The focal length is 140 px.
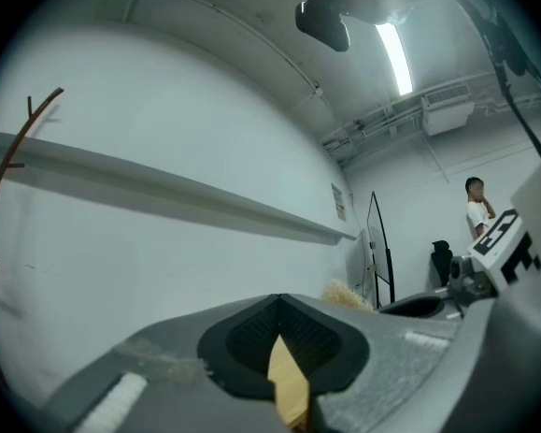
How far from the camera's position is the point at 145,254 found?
0.493 m

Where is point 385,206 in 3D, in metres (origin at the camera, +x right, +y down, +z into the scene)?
(1.816, -0.175, 1.864)

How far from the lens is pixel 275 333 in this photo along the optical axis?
0.295ft

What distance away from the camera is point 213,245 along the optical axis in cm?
72.0

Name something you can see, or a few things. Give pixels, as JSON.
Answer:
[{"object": "person", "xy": [478, 204]}, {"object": "table", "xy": [288, 383]}]

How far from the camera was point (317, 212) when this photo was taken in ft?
4.021

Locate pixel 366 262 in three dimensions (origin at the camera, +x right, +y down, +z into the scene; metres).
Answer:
(1.514, 0.716, 1.898)

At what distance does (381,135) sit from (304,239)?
233.4 cm

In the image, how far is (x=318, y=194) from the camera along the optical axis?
1333mm

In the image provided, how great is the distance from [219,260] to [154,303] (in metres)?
0.379

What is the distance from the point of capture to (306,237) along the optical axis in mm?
1272

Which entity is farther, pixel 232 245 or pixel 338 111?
pixel 338 111

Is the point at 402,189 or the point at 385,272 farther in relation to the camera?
the point at 402,189

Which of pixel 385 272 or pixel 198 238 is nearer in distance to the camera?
pixel 198 238

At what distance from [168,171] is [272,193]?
23.08 inches

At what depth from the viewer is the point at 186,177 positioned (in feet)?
1.835

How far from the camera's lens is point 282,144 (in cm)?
115.1

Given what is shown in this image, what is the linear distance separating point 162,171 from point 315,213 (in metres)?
1.114
